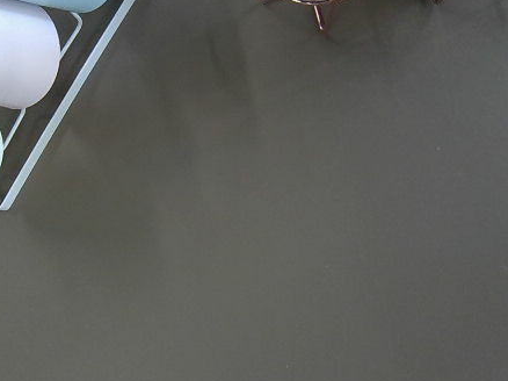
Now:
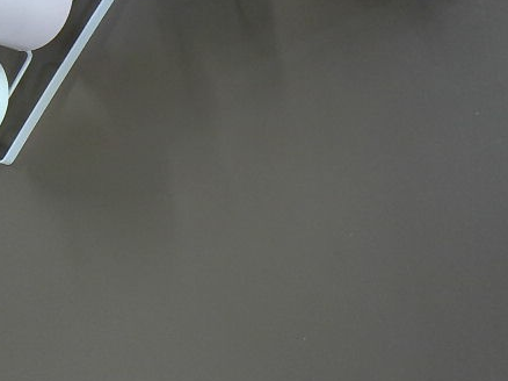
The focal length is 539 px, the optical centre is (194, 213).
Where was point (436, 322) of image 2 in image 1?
[411, 346]
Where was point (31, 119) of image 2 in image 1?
[26, 167]
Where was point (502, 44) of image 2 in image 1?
[459, 84]
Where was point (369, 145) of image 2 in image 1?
[340, 182]
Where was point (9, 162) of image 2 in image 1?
[6, 207]
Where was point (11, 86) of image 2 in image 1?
[5, 140]
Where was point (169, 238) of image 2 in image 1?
[157, 275]
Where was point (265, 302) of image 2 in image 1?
[249, 333]
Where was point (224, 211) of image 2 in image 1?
[208, 248]
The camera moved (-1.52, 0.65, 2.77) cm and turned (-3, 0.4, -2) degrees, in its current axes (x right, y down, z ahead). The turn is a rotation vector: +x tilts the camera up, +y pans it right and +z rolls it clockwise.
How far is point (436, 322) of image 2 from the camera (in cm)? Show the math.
Same point in image 1: (411, 346)
Lens distortion: small
With the camera's turn undone = (411, 346) rotated by (3, -0.4, 2) degrees = (400, 323)
Parallax in x = 400 - 436 = -36 px
Pixels from centre = 400 - 194 = 206 px
Depth = (focal length * move right - pixels from centre * move ahead) / parallax = (539 * (-1.52) - 206 * 2.77) / (-36) = (-819.28 - 570.62) / (-36) = -1389.9 / (-36) = 38.6 cm
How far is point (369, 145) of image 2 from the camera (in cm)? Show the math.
Same point in image 1: (340, 182)
Lens distortion: small
With the camera's turn undone = (340, 182) rotated by (3, -0.4, 2) degrees = (338, 159)
Parallax in x = 338 - 369 = -31 px
Pixels from centre = 338 - 194 = 144 px
Depth = (focal length * move right - pixels from centre * move ahead) / parallax = (539 * (-1.52) - 144 * 2.77) / (-31) = (-819.28 - 398.88) / (-31) = -1218.16 / (-31) = 39.3 cm
